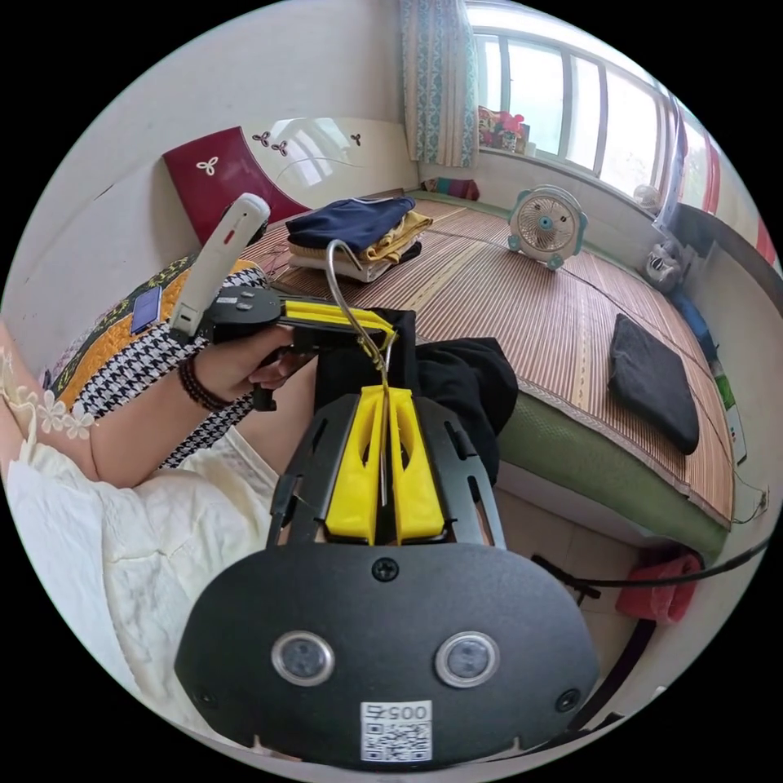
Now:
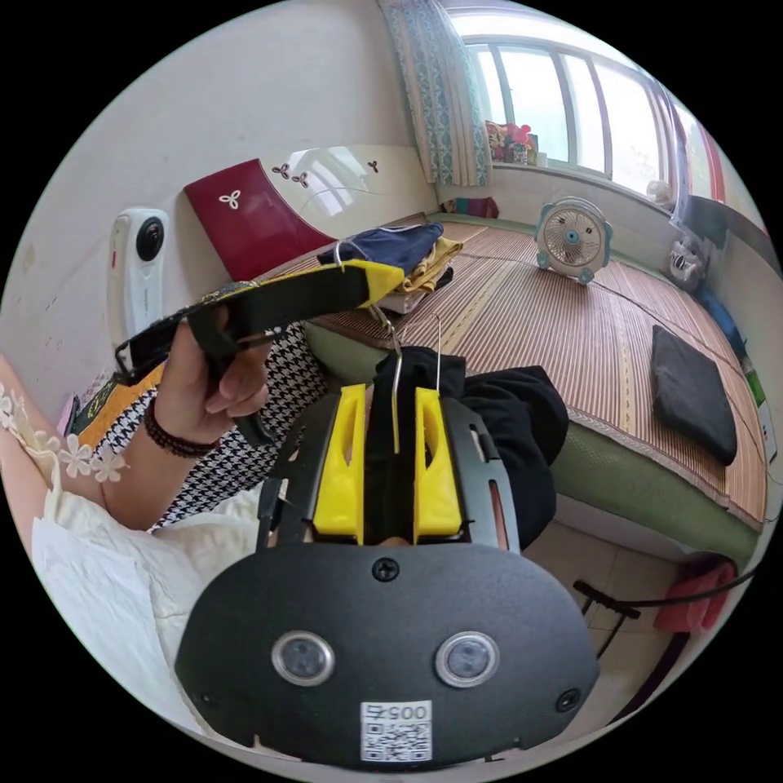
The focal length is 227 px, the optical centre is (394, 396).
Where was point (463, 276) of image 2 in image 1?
[431, 251]
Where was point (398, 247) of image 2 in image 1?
[367, 218]
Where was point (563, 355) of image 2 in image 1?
[520, 331]
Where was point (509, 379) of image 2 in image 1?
[461, 347]
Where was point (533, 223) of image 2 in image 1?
[510, 208]
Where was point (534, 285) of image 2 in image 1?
[501, 265]
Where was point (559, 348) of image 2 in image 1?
[517, 324]
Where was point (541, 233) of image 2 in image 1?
[515, 217]
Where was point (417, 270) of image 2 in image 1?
[382, 240]
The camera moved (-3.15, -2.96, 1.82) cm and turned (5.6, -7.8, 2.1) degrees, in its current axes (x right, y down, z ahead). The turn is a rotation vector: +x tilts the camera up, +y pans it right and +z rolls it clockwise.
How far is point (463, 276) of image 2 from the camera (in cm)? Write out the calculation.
Match in image 1: (431, 251)
Lens distortion: too large to triangulate
Estimated depth ≈ 78.8 cm
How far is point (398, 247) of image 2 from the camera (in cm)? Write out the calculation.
Match in image 1: (367, 218)
Lens distortion: too large to triangulate
Estimated depth ≈ 60.5 cm
